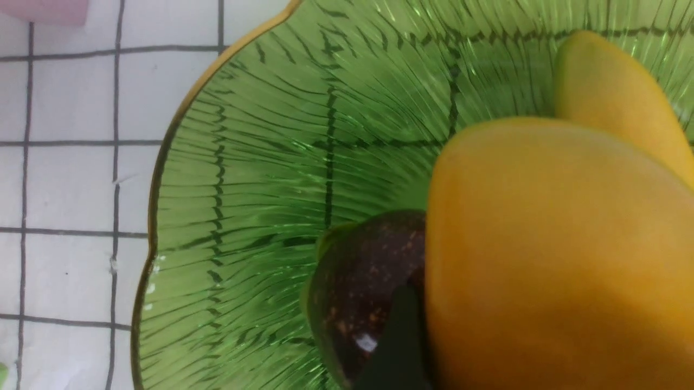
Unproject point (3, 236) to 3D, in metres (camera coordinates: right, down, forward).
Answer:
(-0.170, 0.016, 0.236)

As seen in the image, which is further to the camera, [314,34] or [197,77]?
[197,77]

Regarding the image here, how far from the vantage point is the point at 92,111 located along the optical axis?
0.229 metres

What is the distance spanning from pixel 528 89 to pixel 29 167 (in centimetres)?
22.7

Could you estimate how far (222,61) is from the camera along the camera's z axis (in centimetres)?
16.6

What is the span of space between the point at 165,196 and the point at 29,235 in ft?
0.361

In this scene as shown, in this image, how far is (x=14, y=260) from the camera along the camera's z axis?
23.4 centimetres

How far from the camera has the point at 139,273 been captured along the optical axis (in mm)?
220

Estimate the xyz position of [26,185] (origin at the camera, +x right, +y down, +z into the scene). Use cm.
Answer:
(-15.8, -0.9, 23.5)

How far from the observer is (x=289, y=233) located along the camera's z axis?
197 millimetres

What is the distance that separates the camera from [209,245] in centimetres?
17.8

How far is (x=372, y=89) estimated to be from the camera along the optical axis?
0.596 ft

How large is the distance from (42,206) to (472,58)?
20.5 centimetres

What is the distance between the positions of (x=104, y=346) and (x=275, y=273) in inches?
3.65

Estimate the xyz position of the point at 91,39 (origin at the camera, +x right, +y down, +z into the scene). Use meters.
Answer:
(-0.125, -0.077, 0.232)

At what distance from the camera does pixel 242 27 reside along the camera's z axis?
0.211 metres

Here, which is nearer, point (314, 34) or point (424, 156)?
point (314, 34)

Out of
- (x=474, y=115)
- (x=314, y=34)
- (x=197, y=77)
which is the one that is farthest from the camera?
(x=197, y=77)

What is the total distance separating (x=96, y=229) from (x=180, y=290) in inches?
3.18

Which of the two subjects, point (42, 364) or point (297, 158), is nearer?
point (297, 158)

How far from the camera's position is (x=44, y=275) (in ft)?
0.757

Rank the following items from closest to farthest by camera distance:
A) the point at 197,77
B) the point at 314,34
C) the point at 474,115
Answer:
the point at 314,34
the point at 474,115
the point at 197,77

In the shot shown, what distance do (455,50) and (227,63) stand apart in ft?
0.258
